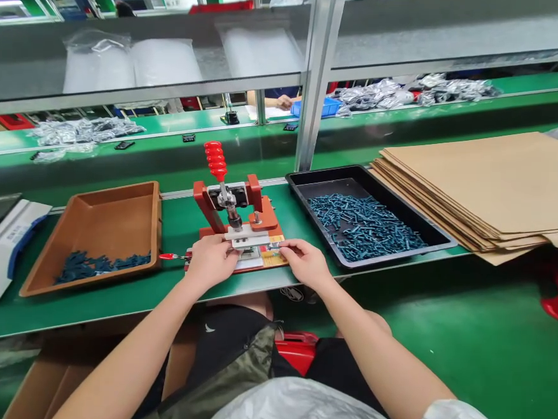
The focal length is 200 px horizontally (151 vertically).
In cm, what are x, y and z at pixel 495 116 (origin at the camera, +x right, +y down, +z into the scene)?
(106.9, -61.8, 110.6)

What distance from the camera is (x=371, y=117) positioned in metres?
1.296

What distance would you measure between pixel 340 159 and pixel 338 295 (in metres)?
0.634

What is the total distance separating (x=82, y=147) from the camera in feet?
2.835

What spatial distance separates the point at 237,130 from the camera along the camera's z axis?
3.791ft

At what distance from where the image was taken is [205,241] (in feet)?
1.277

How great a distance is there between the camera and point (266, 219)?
370mm

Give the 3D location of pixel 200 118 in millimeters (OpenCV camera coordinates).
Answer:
(-1345, -2074, 3251)

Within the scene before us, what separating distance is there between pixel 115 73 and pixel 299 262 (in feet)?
2.058

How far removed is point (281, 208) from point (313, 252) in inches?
10.03

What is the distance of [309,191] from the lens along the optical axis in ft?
2.105

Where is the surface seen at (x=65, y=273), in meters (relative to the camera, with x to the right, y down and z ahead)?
(-0.480, 0.192, 0.399)

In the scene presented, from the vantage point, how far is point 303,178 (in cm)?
69.0

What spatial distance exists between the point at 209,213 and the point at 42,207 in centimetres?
58.7

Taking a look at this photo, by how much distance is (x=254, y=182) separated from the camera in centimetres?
33.0

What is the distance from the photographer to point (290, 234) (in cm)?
59.1
